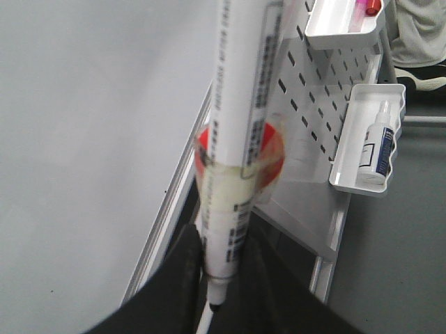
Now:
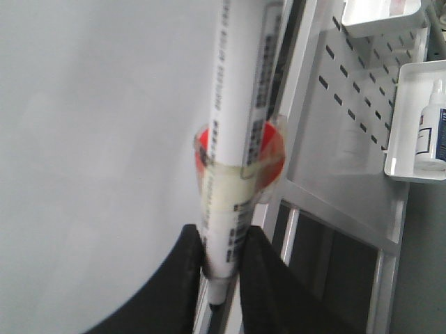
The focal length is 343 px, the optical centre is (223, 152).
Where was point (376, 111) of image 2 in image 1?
[327, 123]
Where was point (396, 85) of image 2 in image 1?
[347, 102]
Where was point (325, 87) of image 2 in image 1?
[283, 91]
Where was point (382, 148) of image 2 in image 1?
[330, 159]
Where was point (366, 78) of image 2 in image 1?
[322, 91]
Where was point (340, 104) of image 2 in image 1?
[295, 109]
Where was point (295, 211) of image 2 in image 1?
hidden
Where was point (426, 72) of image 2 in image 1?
[375, 93]
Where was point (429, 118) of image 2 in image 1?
[374, 135]
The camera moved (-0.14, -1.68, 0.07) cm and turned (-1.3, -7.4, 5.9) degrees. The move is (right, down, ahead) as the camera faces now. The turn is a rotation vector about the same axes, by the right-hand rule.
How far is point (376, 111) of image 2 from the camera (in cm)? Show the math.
Same point in image 1: (327, 123)
Lens distortion: small
Corrected for the turn = (327, 123) rotated by (1.3, 7.4, -5.9) degrees = (374, 100)
Disparity in y = 100 - 111 = -11 px
Pixels from centre = 100 - 152 = -52 px
Depth = (focal length × move down - pixels from centre × move ahead) / disparity = (343 × (-1.68) - (-52) × 0.07) / (-11) = (-576.24 - (-3.64)) / (-11) = -572.6 / (-11) = 52.1 cm
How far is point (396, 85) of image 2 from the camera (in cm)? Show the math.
Same point in image 1: (347, 102)
Lens distortion: small
Corrected for the turn = (347, 102) rotated by (1.3, 7.4, -5.9) degrees = (394, 75)
Disparity in y = 75 - 85 = -10 px
Pixels from centre = 75 - 152 = -77 px
Depth = (focal length × move down - pixels from centre × move ahead) / disparity = (343 × (-1.68) - (-77) × 0.07) / (-10) = (-576.24 - (-5.39)) / (-10) = -570.85 / (-10) = 57.1 cm
